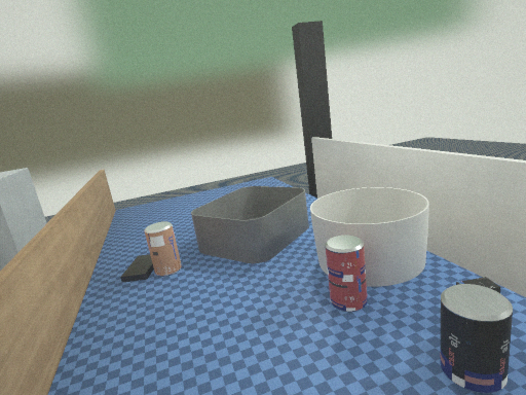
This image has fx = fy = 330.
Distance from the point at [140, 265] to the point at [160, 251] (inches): 4
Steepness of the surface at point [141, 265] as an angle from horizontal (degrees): 0
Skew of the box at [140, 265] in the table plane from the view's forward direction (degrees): 3
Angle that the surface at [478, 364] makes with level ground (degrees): 90
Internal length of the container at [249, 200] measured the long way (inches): 11
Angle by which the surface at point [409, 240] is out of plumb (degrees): 3
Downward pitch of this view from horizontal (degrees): 16
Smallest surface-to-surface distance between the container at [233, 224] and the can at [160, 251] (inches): 3
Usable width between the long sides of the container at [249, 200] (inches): 9
